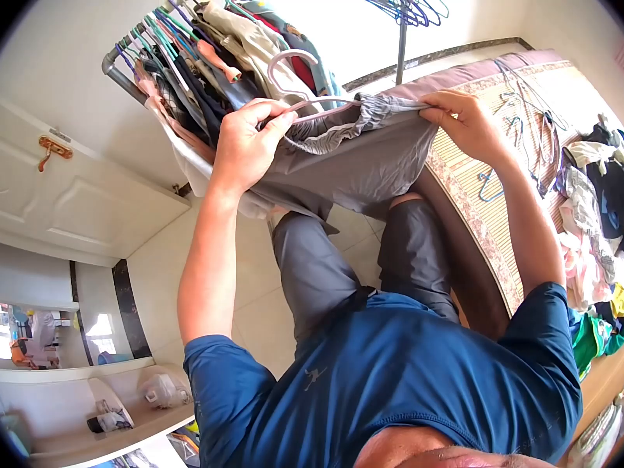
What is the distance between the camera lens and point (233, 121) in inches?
9.15

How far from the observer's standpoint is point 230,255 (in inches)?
12.48

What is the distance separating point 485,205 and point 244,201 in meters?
0.584

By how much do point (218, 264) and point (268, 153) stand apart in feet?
0.501

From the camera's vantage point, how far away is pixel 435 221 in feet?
1.782

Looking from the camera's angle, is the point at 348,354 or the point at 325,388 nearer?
the point at 325,388

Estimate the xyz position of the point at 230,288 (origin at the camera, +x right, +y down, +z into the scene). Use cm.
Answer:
(-11.9, 7.8, 32.8)

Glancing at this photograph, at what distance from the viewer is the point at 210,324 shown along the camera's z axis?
0.978ft

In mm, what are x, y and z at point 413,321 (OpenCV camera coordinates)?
(163, 141, 345)

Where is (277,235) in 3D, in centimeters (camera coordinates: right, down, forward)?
(-9.1, 0.5, 63.8)

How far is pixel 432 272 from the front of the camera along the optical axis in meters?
0.517

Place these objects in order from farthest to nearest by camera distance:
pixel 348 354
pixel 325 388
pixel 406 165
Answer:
1. pixel 406 165
2. pixel 348 354
3. pixel 325 388

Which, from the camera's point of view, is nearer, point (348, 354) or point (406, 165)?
point (348, 354)

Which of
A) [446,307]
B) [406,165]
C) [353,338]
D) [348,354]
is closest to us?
[348,354]

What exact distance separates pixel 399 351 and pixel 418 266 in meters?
0.314

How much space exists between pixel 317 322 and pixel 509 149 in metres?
0.518

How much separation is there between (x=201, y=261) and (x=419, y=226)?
19.02 inches

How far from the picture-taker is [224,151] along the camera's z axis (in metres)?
0.245

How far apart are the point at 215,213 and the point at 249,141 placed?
0.091 metres

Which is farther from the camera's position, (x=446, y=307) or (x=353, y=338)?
(x=446, y=307)

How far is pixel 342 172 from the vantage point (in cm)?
40.9

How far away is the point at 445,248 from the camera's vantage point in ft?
1.761

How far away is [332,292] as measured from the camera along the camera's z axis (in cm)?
58.4
